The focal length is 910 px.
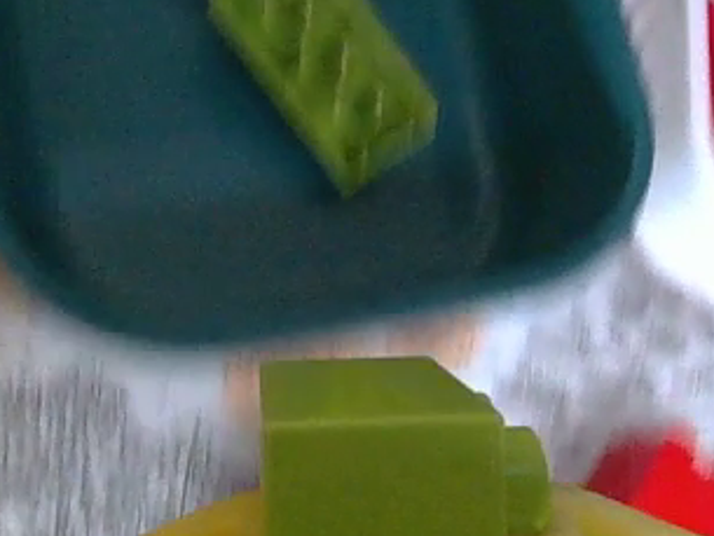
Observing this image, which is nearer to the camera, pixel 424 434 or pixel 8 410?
pixel 424 434

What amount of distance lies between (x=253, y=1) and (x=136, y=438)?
119 mm

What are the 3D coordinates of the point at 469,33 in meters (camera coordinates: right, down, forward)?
(0.036, -0.075, 0.287)

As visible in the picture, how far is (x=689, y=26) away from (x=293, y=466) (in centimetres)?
20.8

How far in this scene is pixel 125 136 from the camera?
0.256 metres

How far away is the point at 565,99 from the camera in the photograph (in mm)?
250

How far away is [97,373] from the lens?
9.55 inches

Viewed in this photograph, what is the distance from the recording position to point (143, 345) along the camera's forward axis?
182 millimetres

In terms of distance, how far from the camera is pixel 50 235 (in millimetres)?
241

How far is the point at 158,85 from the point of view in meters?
0.262

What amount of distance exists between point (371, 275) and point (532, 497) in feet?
0.615

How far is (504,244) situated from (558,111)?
0.139 ft

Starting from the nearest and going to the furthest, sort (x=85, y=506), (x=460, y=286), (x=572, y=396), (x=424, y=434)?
(x=424, y=434) < (x=460, y=286) < (x=85, y=506) < (x=572, y=396)

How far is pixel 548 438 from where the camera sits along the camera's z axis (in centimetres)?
27.1

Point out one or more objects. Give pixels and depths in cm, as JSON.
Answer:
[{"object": "lime green lego", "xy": [371, 483], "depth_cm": 7.2}]

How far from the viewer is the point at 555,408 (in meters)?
0.273

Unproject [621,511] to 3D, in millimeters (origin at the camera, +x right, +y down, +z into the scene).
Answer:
(24, 22, 85)

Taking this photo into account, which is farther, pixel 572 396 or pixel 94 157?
pixel 572 396
